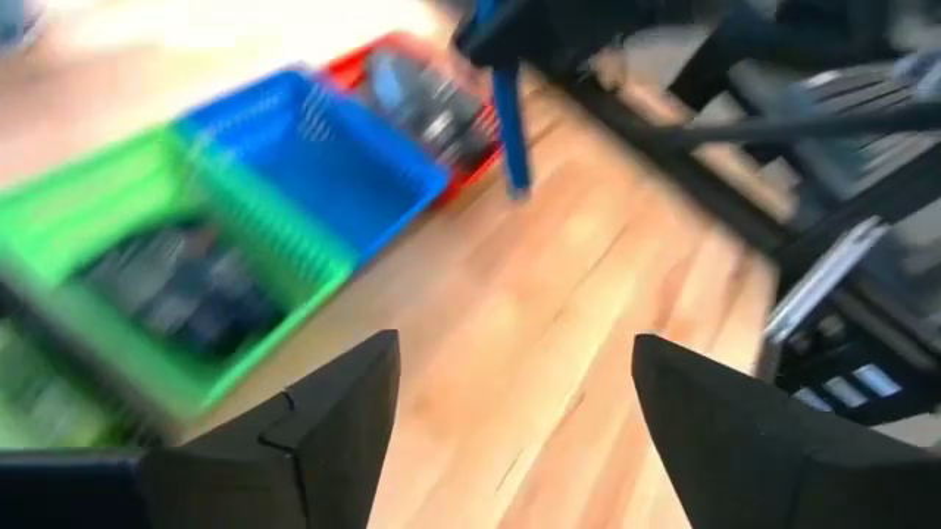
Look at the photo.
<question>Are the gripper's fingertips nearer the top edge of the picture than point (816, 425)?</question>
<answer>yes</answer>
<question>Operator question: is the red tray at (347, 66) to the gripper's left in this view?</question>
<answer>yes</answer>
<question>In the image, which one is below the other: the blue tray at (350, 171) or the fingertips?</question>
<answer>the fingertips</answer>
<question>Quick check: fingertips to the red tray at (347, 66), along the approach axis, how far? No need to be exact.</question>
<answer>~34 centimeters</answer>
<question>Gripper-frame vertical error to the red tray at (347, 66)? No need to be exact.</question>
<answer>up 8 centimeters</answer>
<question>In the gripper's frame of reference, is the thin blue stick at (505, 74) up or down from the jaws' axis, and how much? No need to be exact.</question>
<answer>up 6 centimeters</answer>
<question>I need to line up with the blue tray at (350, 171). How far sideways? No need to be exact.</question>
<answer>left 11 centimeters</answer>
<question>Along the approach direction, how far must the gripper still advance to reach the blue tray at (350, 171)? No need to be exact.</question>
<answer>~29 centimeters</answer>
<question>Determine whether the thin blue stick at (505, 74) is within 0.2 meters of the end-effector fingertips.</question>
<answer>yes</answer>
